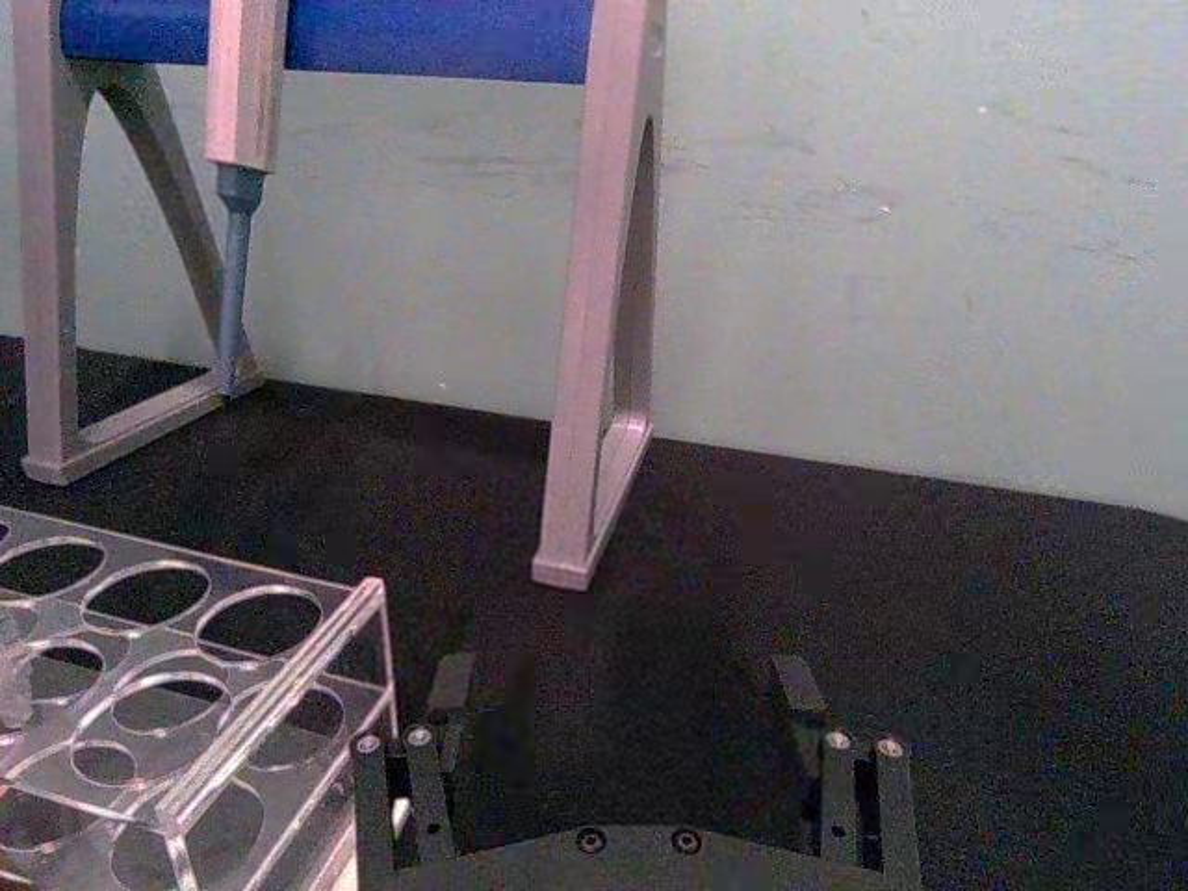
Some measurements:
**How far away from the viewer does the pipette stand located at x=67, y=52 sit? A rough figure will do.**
I'd say 338 mm.

